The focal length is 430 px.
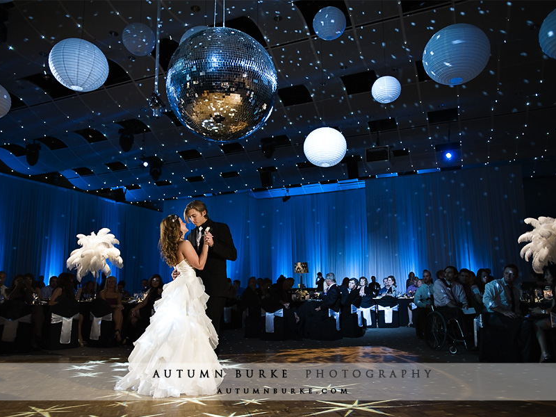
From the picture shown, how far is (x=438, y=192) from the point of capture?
12639 millimetres

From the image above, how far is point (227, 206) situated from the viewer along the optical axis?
15677 mm

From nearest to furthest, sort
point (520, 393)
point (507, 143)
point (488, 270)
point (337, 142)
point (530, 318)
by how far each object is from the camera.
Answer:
point (520, 393) < point (530, 318) < point (337, 142) < point (488, 270) < point (507, 143)

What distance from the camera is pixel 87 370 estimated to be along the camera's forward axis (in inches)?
178

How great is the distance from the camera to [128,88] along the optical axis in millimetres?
8091

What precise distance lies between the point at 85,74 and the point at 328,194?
1116 centimetres

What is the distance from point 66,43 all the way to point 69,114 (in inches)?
199

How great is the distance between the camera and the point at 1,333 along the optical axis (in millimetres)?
5970

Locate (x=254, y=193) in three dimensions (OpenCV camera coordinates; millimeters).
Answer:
(-874, -548, 15795)

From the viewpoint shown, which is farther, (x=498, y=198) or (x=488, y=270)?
(x=498, y=198)

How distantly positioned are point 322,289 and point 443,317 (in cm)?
607

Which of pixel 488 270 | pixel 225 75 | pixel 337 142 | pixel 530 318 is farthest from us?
pixel 488 270

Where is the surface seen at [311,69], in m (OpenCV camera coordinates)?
(0.57, -2.38, 7.36)

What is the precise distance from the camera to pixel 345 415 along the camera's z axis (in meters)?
2.54

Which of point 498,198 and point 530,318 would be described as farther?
point 498,198

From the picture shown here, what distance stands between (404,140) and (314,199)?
5323 mm

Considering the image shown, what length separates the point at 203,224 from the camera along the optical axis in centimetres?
338

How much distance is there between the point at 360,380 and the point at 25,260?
11.6m

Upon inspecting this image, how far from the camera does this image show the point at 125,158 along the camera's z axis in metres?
12.0

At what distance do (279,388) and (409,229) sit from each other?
1027 cm

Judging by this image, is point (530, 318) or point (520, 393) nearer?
point (520, 393)

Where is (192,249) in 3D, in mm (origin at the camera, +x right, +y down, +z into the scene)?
(-661, 319, 3340)

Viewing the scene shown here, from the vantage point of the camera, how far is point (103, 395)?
3.23m
